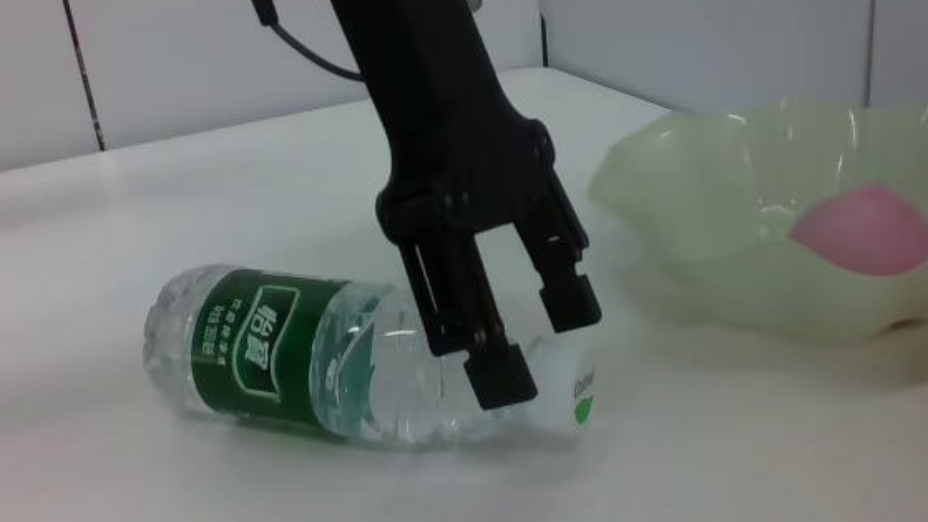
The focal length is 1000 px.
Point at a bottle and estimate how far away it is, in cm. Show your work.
Pixel: (331, 356)
Endpoints: (147, 327), (593, 397)
Apparent size = √((593 − 147)² + (397 − 327)²) = 451 px
Actual size ≈ 18.0 cm
Depth = focal length × actual size / apparent size = 1000 × 18.0 / 451 = 39.9 cm
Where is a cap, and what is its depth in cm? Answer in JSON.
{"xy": [558, 361], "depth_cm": 35.2}
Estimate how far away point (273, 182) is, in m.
0.698
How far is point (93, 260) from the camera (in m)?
0.597
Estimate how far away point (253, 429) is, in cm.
41.0
